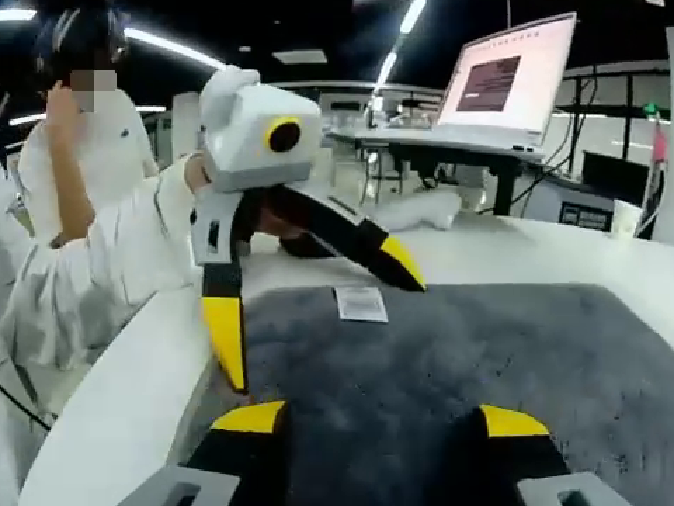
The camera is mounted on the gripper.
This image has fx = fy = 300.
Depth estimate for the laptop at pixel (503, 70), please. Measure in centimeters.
approx. 38.2 centimeters
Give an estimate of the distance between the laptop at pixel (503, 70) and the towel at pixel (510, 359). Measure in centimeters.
approx. 48.3 centimeters
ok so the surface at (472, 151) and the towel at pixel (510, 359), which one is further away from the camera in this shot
the surface at (472, 151)
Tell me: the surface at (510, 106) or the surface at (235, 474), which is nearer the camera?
the surface at (235, 474)
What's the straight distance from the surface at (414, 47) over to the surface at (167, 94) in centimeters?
approx. 520.4 centimeters
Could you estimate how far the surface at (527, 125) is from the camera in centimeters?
approx. 32.1 centimeters
